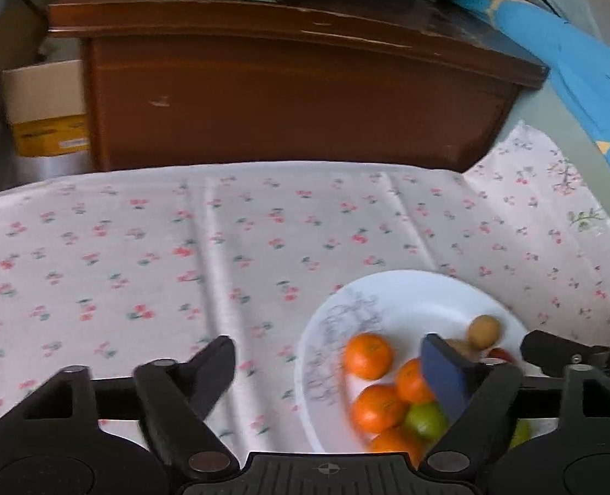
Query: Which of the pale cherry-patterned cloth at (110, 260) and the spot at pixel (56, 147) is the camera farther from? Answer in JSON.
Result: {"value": "spot at pixel (56, 147)"}
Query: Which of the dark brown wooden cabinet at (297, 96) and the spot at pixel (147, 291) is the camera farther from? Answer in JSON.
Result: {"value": "dark brown wooden cabinet at (297, 96)"}
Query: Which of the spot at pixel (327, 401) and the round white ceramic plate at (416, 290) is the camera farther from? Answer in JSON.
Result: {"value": "round white ceramic plate at (416, 290)"}
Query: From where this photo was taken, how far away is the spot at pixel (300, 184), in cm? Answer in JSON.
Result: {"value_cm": 38.6}
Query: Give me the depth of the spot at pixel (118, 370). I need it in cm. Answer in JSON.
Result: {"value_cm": 23.4}
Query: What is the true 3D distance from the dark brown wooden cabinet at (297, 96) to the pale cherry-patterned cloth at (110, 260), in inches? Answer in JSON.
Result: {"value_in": 8.4}
